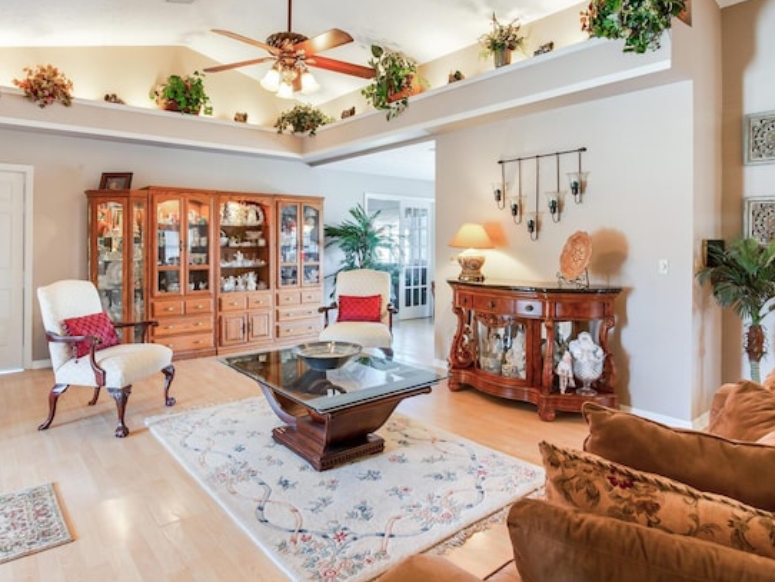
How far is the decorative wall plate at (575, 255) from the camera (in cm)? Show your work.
Edge pixels: (581, 230), (568, 281)
True span ≈ 41.1 cm
Span in the image = √((581 - 568)² + (281 - 230)²) = 53 px
Focal length ≈ 500 px
Distance from the camera = focal length · true span / span in the image = 500 · 41.1 / 53 = 387.7 cm
